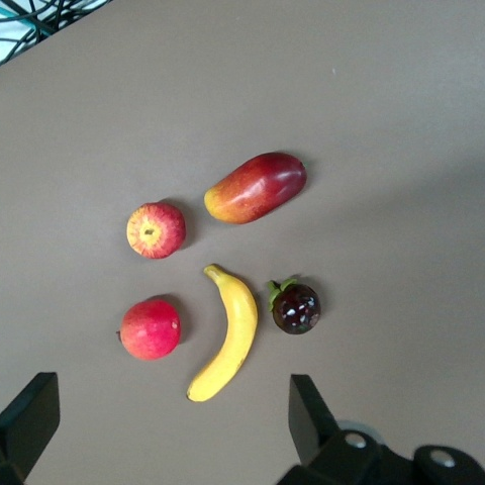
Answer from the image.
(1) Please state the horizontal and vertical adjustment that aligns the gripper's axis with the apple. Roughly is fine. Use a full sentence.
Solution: To face the apple head-on, the hand should translate 0.04 meters left and 0.06 meters up.
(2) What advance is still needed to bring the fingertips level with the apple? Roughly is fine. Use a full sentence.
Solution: The gripper's remaining advance to be level with the apple is 0.30 meters.
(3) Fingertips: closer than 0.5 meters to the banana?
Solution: yep
